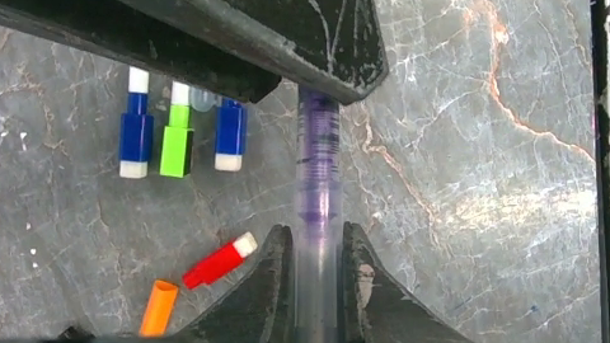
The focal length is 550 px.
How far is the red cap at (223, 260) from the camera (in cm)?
28.8
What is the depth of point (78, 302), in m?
0.288
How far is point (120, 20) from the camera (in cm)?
9.6
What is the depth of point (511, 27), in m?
0.263
